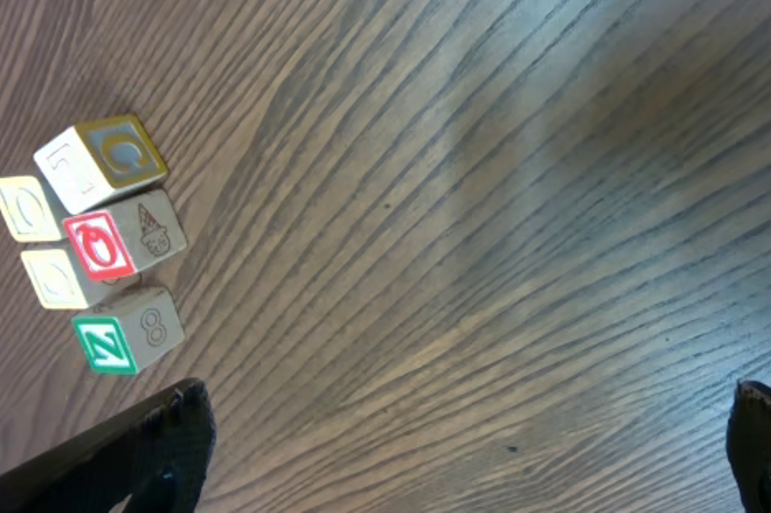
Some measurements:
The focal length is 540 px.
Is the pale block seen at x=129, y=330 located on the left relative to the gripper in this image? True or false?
true
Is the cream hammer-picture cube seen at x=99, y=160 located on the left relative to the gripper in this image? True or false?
true
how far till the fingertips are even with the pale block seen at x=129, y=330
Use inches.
5.2 inches
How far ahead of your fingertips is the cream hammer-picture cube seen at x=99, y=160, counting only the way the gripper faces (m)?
0.129 meters
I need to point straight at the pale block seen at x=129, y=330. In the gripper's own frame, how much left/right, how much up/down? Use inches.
6.3 inches to the left, 3.2 inches down
